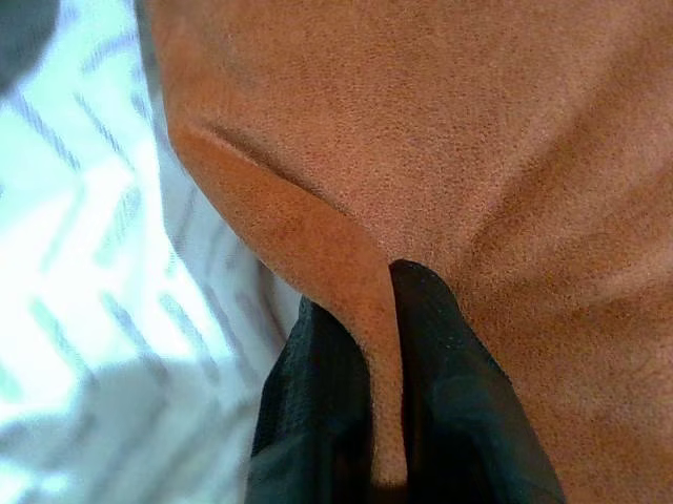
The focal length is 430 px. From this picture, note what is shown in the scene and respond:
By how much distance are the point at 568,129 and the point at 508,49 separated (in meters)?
0.024

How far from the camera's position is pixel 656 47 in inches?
3.93

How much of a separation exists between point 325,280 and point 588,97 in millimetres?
81

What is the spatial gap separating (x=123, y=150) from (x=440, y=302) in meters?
0.098

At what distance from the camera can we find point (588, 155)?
0.099 m

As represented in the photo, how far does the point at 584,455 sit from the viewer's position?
0.285ft

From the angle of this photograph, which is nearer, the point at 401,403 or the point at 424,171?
the point at 401,403

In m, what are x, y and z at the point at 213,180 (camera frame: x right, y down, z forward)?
(-0.028, -0.016, 0.094)

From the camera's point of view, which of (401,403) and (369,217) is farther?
(369,217)

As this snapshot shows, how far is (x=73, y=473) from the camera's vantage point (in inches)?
4.23

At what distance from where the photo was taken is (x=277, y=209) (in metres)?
0.080

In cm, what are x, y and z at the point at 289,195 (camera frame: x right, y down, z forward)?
(-1.0, -1.1, 8.4)

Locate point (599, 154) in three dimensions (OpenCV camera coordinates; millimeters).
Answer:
(63, -24, 99)

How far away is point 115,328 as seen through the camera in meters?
0.117

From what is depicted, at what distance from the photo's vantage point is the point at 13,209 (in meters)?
0.113

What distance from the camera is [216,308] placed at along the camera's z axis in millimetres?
125

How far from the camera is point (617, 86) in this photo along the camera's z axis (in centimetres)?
9.9

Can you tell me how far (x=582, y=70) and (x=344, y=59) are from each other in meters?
0.057

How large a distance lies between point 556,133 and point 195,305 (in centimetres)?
10.7

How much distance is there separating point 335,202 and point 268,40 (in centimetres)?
4.2
